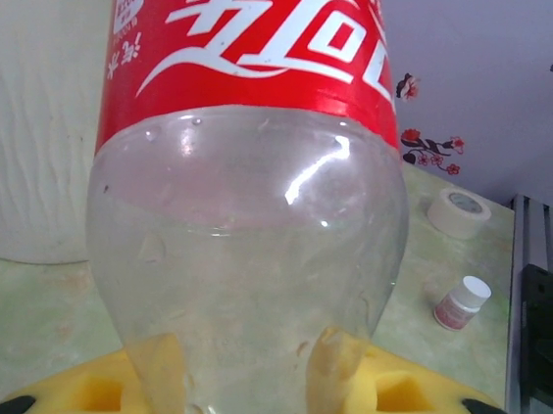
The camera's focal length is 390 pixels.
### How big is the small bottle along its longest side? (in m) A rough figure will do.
0.06

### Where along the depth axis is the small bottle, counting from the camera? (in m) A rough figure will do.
0.35

